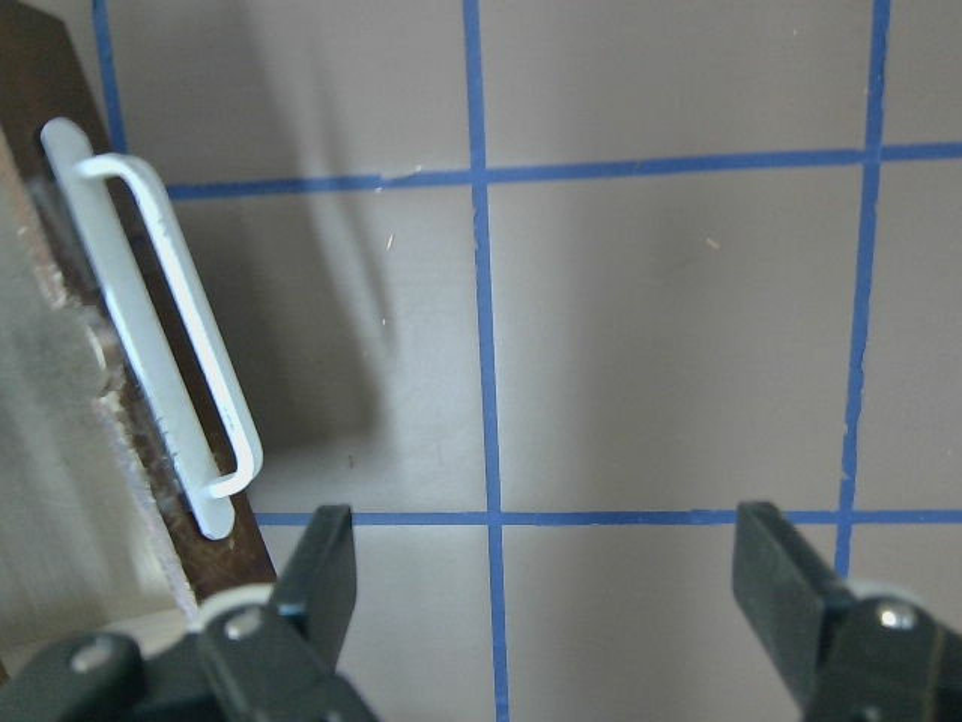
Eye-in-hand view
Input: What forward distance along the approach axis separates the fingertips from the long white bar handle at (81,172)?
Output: Approximately 163 millimeters.
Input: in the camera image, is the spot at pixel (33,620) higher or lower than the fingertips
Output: The spot at pixel (33,620) is lower in the camera image.
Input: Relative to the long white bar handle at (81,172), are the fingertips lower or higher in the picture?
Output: The fingertips are lower in the picture.
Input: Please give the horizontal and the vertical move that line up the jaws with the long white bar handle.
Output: Slide 194 millimeters left and 87 millimeters up.
